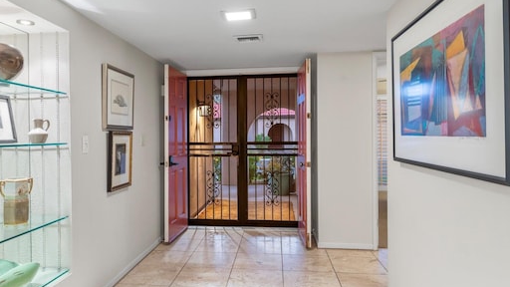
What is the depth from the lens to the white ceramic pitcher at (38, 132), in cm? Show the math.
Opposite edges: (38, 118), (38, 143)
Actual span across the view ≈ 15.8 cm
Span in the image = 143 - 118 = 25 px
Focal length ≈ 350 px
Depth = focal length × actual span / span in the image = 350 × 15.8 / 25 = 221.2 cm
